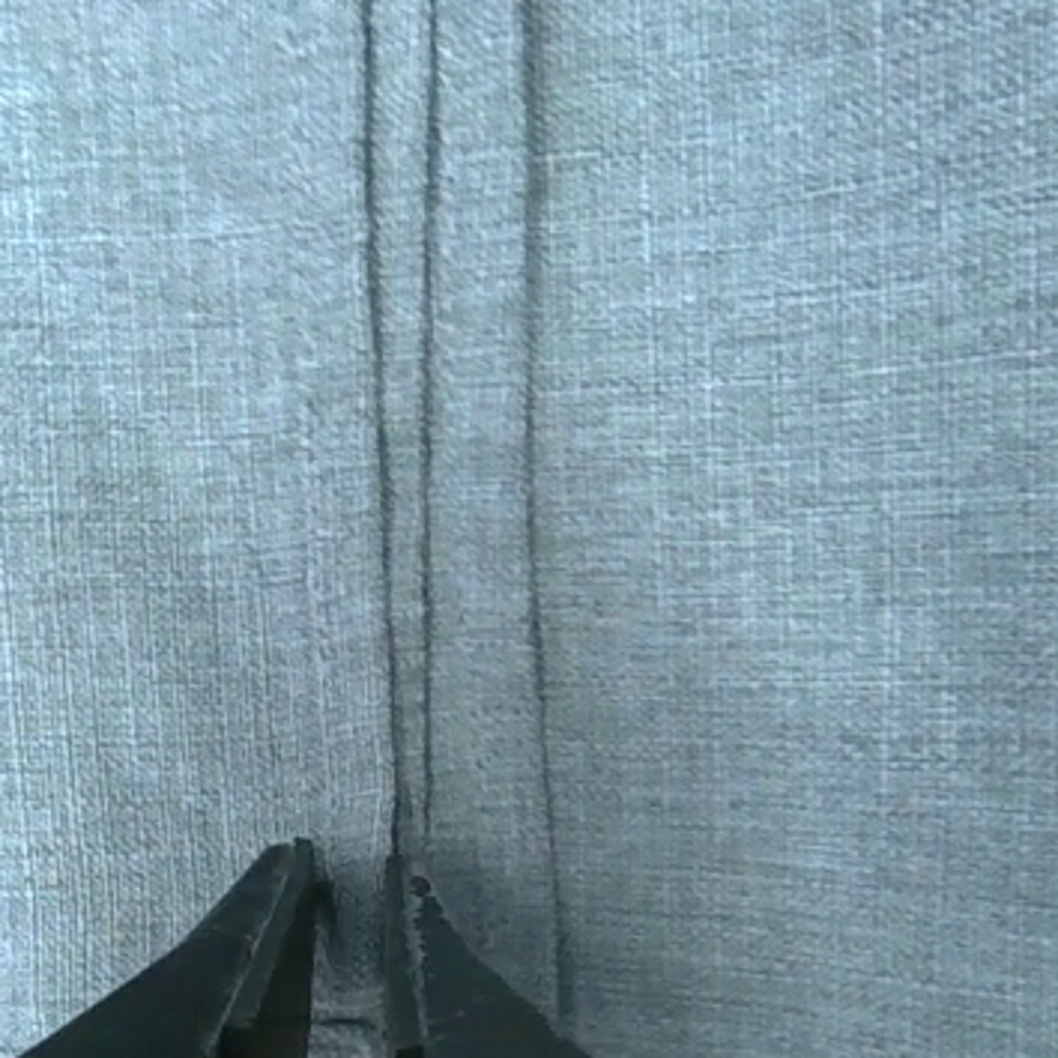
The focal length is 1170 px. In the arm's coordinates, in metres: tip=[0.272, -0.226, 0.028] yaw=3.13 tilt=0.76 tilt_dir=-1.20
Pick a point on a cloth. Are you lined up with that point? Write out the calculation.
Cloth: at (650, 446)
Spot straight below the gripper: (356, 874)
Gap right in the picture ≈ 0.034 m
Gap up in the picture ≈ 0.054 m
Picture right, in the arm's axes = (cos(yaw), sin(yaw)) = (cos(3.13), sin(3.13)) = (-1.000, 0.012)
Picture up, in the arm's axes = (-sin(yaw), cos(yaw)) = (-0.012, -1.000)
Move = gap right × picture right + gap up × picture up = 0.034 × (-1.000, 0.012) + 0.054 × (-0.012, -1.000) = (-0.035, -0.054) m
Target = tip + move = (0.272, -0.226) + (-0.035, -0.054) = (0.237, -0.280) m
Length of the move = √((-0.035)² + (-0.054)²) = 0.064 m
Lined up (within 0.02 m)? 0.064 ≥ 0.02, so no
